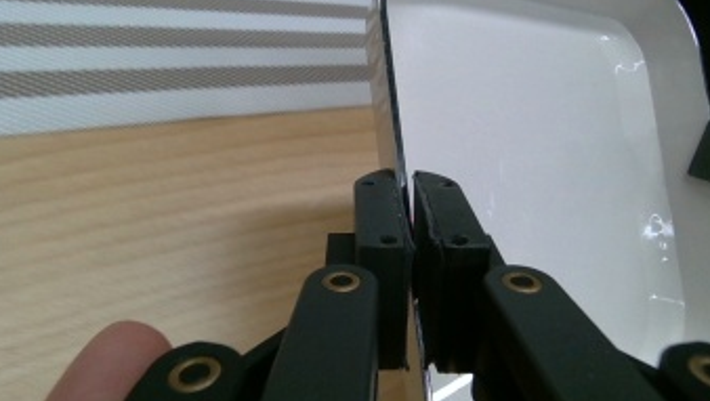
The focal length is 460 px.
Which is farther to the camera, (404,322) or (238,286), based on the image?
(238,286)

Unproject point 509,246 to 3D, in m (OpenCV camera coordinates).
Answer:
(0.052, 0.015, 0.152)

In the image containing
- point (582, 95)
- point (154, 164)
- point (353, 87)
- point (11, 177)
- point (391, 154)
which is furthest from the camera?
point (353, 87)

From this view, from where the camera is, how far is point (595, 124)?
181 millimetres

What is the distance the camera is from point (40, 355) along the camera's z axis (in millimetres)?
117

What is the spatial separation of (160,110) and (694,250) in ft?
0.692

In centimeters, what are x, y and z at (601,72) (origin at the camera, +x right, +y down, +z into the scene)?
(10.4, -5.4, 18.8)

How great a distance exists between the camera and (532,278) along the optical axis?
7.2 cm

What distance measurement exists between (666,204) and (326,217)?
0.138 meters

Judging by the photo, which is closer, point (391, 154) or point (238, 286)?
point (391, 154)

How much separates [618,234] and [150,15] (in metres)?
0.207

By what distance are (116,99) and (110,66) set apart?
0.053ft

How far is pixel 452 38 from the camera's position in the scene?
0.545ft

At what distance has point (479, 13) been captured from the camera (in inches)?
6.83

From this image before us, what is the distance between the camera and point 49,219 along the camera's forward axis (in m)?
0.133

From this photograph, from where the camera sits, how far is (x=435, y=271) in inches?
3.09

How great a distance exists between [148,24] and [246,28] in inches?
1.68

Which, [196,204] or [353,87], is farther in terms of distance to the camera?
[353,87]

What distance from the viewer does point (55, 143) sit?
14.4cm

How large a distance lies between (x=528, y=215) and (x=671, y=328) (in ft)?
0.240

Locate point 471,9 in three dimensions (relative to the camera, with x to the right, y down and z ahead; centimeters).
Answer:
(4.5, -7.4, 17.2)

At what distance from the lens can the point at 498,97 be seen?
0.168 meters

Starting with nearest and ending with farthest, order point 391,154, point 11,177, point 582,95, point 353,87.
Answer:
point 391,154, point 11,177, point 582,95, point 353,87
